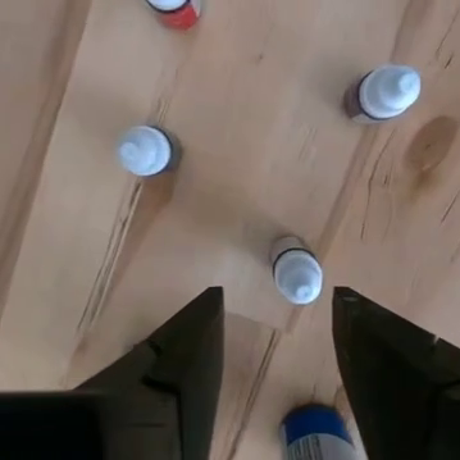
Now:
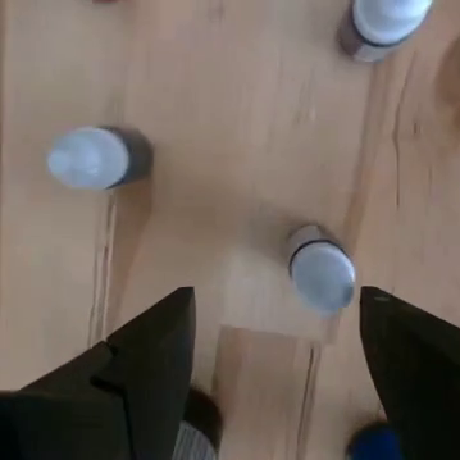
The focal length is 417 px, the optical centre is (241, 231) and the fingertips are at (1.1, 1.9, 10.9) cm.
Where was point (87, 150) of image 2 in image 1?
[149, 146]
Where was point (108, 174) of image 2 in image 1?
[154, 166]
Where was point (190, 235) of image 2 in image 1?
[197, 225]
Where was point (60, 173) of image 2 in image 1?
[127, 159]
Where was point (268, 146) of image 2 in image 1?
[274, 170]
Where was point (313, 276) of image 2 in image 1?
[292, 275]
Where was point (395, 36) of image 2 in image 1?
[384, 115]
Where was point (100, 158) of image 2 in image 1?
[155, 154]
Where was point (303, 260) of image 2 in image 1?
[286, 261]
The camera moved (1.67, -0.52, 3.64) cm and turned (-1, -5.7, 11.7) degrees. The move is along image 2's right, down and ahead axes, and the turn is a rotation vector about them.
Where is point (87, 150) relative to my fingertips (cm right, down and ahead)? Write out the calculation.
In image 1: (149, 146)
Lens distortion: small
Corrected for the turn = (149, 146) rotated by (1, 5.7, -11.7) degrees = (175, 156)
Disparity in x = 175 - 87 = 88 px
Pixels from centre = 175 - 241 = -66 px
Depth = (focal length * move right - pixels from centre * move ahead) / disparity = (417 * 1.67 - (-66) * 3.64) / 88 = (696.39 - (-240.24)) / 88 = 936.63 / 88 = 10.6 cm
Right of the camera = (x - centre x) * depth / focal length = (87 - 241) * 10.6 / 417 = -3.9 cm
Down from the camera = (y - centre y) * depth / focal length = (150 - 231) * 10.6 / 417 = -2.1 cm
Offset = (right, down, depth) - fingertips = (-3.9, -2.1, 10.6) - (1.1, 1.9, 10.9) = (-5.0, -4.0, -0.3) cm
Between the fingers? no
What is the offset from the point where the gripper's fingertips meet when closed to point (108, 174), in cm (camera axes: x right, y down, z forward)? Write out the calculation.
In image 1: (154, 166)
Lens distortion: small
Corrected for the turn = (154, 166) rotated by (1, 5.7, -11.7) degrees = (184, 174)
Disparity in x = 184 - 108 = 76 px
Pixels from centre = 184 - 241 = -57 px
Depth = (focal length * move right - pixels from centre * move ahead) / disparity = (417 * 1.67 - (-57) * 3.64) / 76 = (696.39 - (-207.48)) / 76 = 903.87 / 76 = 11.9 cm
Right of the camera = (x - centre x) * depth / focal length = (108 - 241) * 11.9 / 417 = -3.8 cm
Down from the camera = (y - centre y) * depth / focal length = (174 - 231) * 11.9 / 417 = -1.6 cm
Offset = (right, down, depth) - fingertips = (-3.8, -1.6, 11.9) - (1.1, 1.9, 10.9) = (-4.9, -3.5, 1.0) cm
Between the fingers? no
